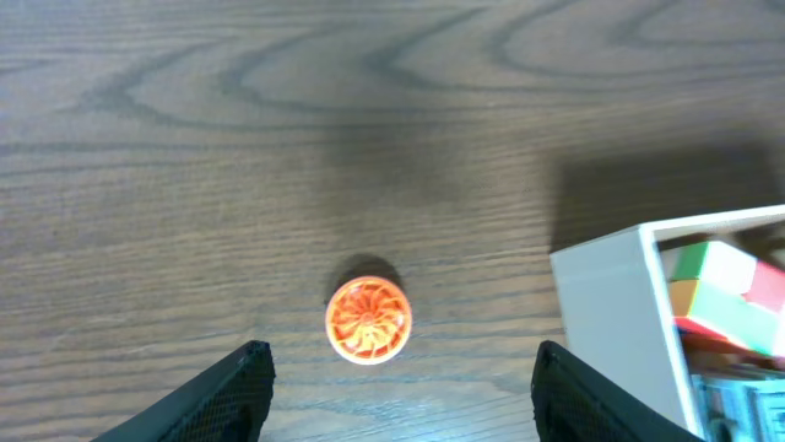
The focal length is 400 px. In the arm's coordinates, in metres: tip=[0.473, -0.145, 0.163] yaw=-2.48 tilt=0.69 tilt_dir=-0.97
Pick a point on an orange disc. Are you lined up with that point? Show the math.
Orange disc: at (369, 311)
Spot straight below the gripper: (381, 335)
Gap right in the image ≈ -0.008 m
Gap up in the image ≈ 0.015 m
Image right, in the arm's axes = (cos(yaw), sin(yaw)) = (cos(-2.48), sin(-2.48)) = (-0.789, -0.614)
Image up, in the arm's axes = (-sin(yaw), cos(yaw)) = (0.614, -0.789)
Move = gap right × image right + gap up × image up = -0.008 × (-0.789, -0.614) + 0.015 × (0.614, -0.789) = (0.016, -0.007) m
Goal = tip + move = (0.473, -0.145) + (0.016, -0.007) = (0.489, -0.152) m
Length of the move = √(0.016² + (-0.007)²) = 0.017 m
Lined up (within 0.02 m)? 0.017 < 0.02, so yes
